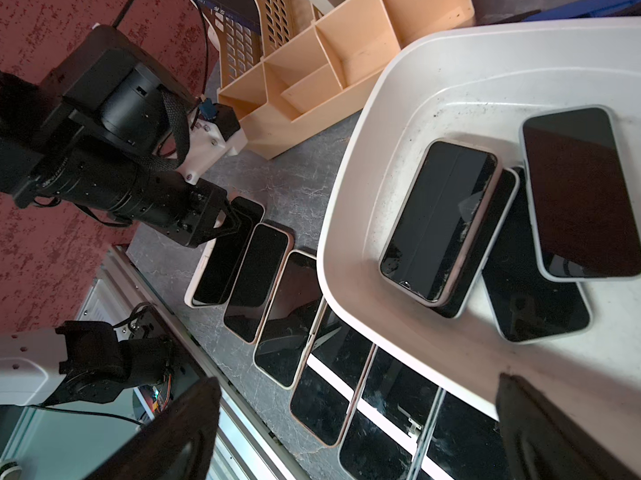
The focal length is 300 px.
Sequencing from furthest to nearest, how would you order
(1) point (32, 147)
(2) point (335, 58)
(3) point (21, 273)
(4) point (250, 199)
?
(3) point (21, 273)
(4) point (250, 199)
(2) point (335, 58)
(1) point (32, 147)

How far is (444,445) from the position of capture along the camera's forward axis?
27.1cm

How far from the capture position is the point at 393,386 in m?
0.307

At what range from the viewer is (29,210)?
58.2cm

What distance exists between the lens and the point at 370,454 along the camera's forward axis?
1.011ft

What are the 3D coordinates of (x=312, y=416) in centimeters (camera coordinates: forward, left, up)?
(35.2, 0.7, -18.7)

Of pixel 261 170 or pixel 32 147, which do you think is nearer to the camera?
pixel 32 147

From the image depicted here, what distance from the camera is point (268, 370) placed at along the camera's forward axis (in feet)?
1.302

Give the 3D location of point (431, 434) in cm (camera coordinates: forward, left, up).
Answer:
(27.9, -10.7, -17.2)

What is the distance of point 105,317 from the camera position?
64.0 centimetres

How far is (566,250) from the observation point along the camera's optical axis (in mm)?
233

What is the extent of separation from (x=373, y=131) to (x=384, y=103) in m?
0.030

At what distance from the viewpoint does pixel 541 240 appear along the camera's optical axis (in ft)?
0.794

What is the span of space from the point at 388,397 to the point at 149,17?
0.719m

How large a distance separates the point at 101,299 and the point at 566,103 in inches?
32.50

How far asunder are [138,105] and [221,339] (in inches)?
12.76

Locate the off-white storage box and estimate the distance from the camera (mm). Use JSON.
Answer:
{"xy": [354, 150], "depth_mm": 306}

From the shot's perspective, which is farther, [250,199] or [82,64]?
[250,199]
